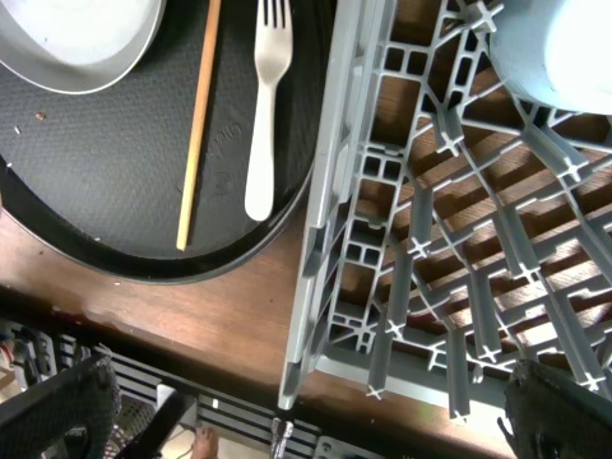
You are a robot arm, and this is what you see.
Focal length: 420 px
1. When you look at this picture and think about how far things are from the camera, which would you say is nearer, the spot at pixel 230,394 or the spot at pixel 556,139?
the spot at pixel 556,139
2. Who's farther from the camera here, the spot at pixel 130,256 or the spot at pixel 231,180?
the spot at pixel 130,256
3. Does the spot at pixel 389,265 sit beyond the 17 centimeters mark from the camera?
yes
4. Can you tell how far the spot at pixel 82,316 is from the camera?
45.5 centimeters
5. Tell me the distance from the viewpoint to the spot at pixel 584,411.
6.9 centimeters
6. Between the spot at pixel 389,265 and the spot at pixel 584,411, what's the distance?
23.8 centimeters
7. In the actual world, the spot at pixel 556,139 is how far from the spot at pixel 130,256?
35.1 centimeters
